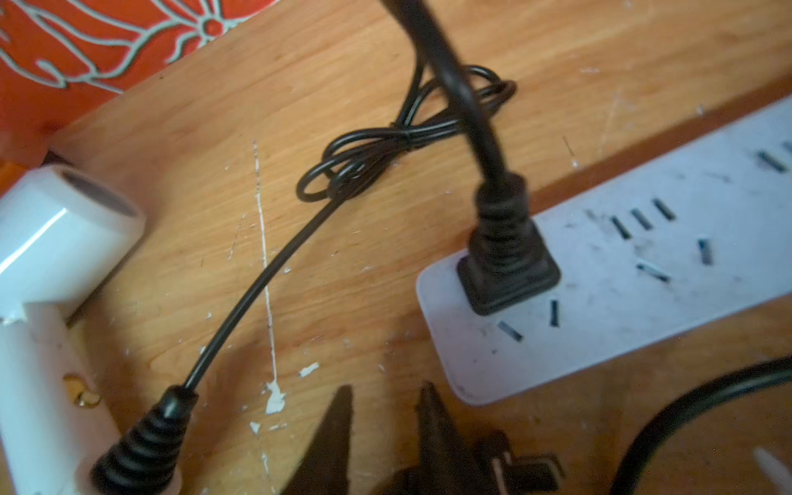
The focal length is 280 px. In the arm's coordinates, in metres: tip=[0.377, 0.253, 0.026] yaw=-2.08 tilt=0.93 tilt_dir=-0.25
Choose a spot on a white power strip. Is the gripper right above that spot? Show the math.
White power strip: pixel (642, 279)
Going straight down, the gripper lands at: (405, 396)
Gap right in the picture ~ 0.080 m
Gap up in the picture ~ 0.032 m
Picture right, in the arm's axes = (cos(yaw), sin(yaw)) = (cos(-2.08), sin(-2.08)) = (-0.487, -0.873)
Picture up, in the arm's axes = (-sin(yaw), cos(yaw)) = (0.873, -0.487)
Move = gap right * picture right + gap up * picture up = 0.080 * (-0.487, -0.873) + 0.032 * (0.873, -0.487) = (-0.011, -0.085) m
New position = tip + move = (0.377, 0.253) + (-0.011, -0.085) = (0.366, 0.168) m
Distance to move = sqrt((-0.011)**2 + (-0.085)**2) = 0.086 m
Lined up (within 0.02 m)? 0.086 >= 0.02, so no
